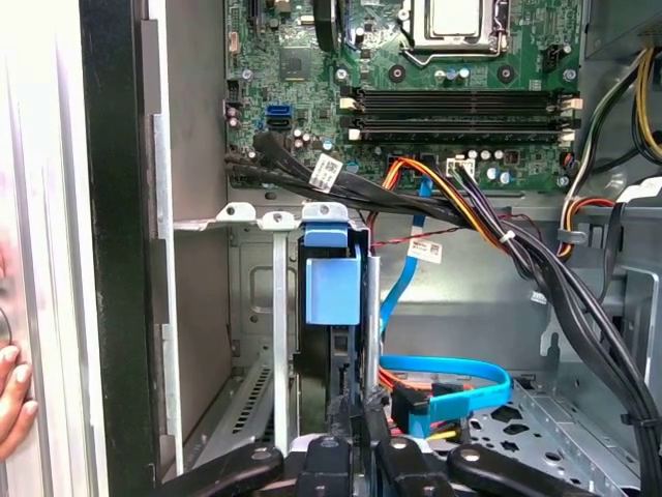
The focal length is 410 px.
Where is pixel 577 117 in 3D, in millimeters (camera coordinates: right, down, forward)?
(165, -91, 270)

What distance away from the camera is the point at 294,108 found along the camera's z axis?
28.8 centimetres

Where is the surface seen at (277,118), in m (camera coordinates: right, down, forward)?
(-0.036, -0.095, 0.286)

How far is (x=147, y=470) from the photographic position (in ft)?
0.503

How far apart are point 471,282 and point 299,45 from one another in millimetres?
215

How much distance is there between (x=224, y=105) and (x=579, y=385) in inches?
12.38

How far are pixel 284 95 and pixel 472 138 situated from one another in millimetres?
133

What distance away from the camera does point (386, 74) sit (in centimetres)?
28.4

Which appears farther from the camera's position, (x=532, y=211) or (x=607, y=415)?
(x=532, y=211)

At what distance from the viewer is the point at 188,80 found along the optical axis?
0.226m

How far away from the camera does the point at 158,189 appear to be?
0.148 meters

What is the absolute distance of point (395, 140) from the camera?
283mm

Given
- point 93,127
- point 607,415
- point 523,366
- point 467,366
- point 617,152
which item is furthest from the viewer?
point 523,366

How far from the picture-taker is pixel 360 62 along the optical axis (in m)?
0.283

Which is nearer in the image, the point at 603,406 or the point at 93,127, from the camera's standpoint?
the point at 93,127

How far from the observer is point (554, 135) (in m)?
0.272

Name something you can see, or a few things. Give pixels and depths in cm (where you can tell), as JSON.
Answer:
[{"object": "small white tags", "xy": [424, 250], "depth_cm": 25.8}, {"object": "cables", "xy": [497, 233]}]

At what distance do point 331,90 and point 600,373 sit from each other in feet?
0.766
